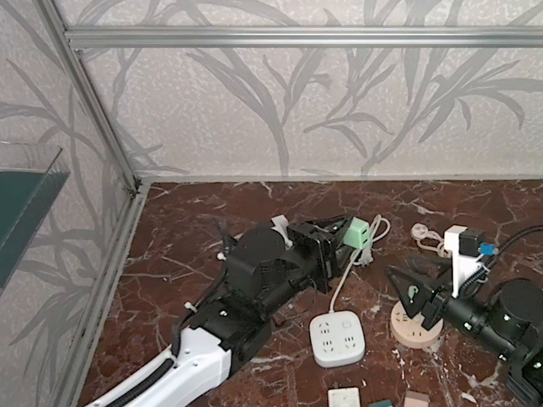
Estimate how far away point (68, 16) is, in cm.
94.1
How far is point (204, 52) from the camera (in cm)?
101.5
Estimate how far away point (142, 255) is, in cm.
109.7
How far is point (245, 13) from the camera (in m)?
0.952
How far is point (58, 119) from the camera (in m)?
0.984
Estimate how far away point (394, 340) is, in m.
0.959
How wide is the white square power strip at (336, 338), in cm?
10.1
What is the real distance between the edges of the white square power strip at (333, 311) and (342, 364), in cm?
10.3
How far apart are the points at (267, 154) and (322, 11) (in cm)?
39.3
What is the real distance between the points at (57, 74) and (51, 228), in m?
0.305
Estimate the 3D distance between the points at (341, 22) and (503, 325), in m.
0.670
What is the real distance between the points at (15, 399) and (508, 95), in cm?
113.6
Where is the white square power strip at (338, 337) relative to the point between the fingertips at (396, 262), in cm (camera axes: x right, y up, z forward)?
-9.1, -15.9, 19.2
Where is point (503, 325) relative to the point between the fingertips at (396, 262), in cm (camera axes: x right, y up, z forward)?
11.7, -6.7, -13.8
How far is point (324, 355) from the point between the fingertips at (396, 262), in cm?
28.0
